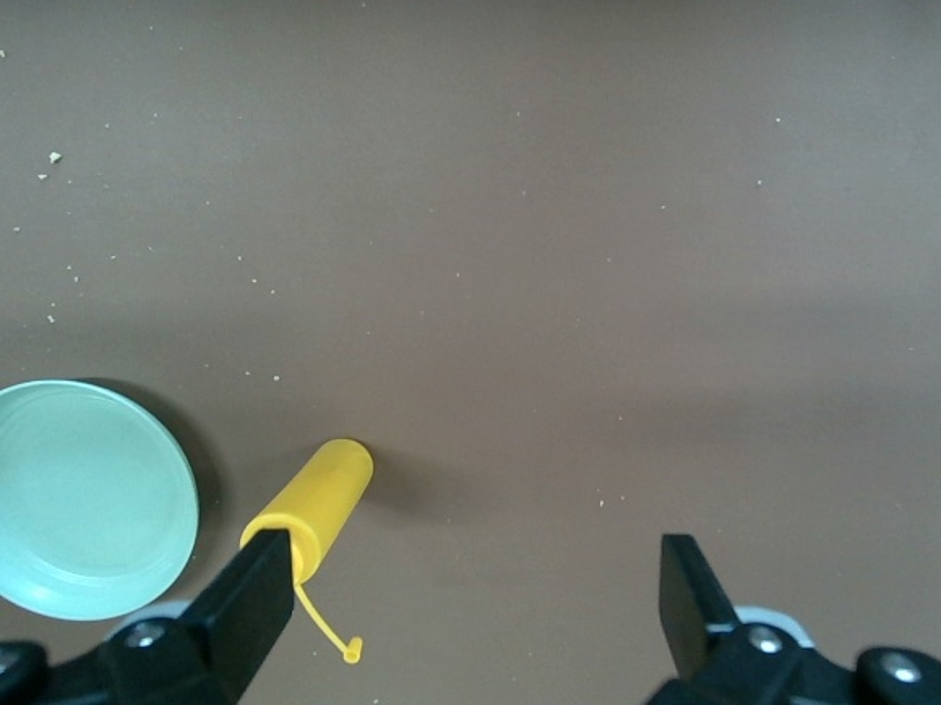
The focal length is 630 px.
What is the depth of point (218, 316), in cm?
48.0
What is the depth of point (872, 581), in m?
0.51
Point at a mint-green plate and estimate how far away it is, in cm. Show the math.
Location: (99, 498)
Edge pixels: (98, 388), (98, 618)
Size in the image = 618 - 388 = 230 px
Physical size ≈ 18.9 cm
Distance = focal length × physical size / size in the image = 630 × 18.9 / 230 = 51.8 cm
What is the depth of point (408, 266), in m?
0.47
